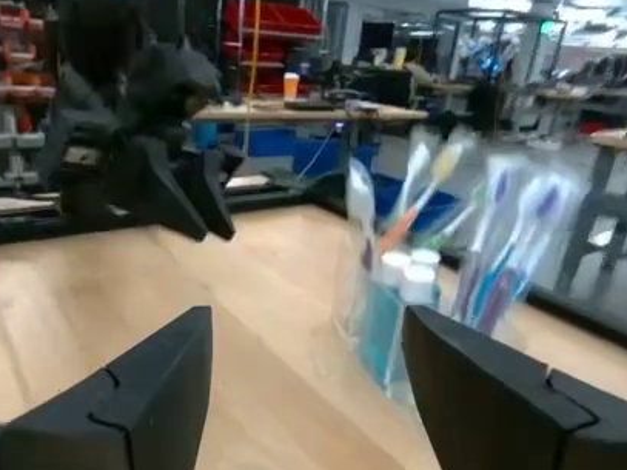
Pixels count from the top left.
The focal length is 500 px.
The nearer to the camera, of point (281, 332) and point (274, 40), is point (281, 332).
The depth of point (153, 79) is 36cm.
The segment joining point (459, 392) and point (153, 79) has a length of 34cm.
